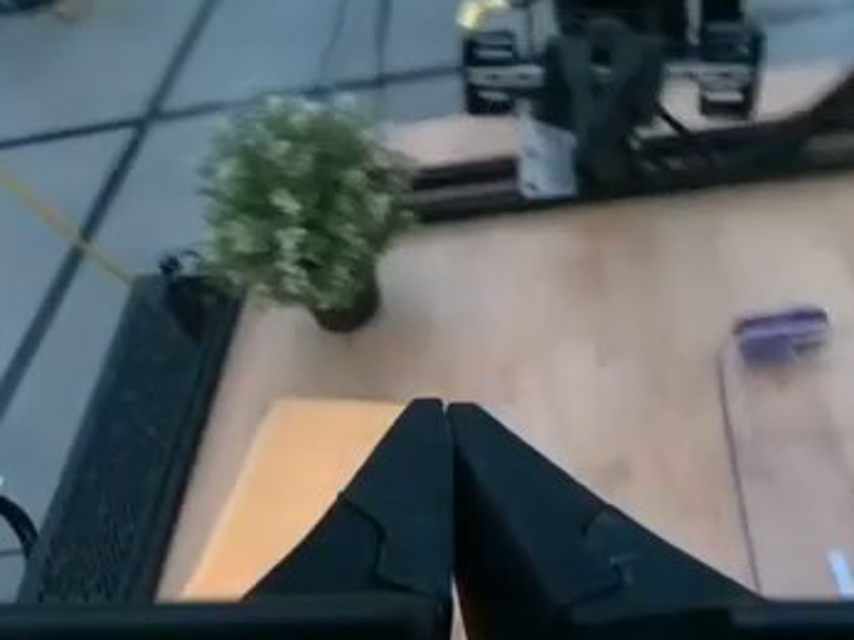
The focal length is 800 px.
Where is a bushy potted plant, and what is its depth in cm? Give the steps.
Pixel: (306, 178)
Edges: (268, 300), (338, 105)
Size in pixels = √((338 − 268)² + (300 − 105)²) = 207 px
True size ≈ 15.7 cm
Depth = focal length × true size ÷ size in pixels = 800 × 15.7 ÷ 207 = 60.7 cm
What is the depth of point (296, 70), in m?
2.691
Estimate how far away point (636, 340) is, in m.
0.636
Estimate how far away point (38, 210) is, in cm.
239.3
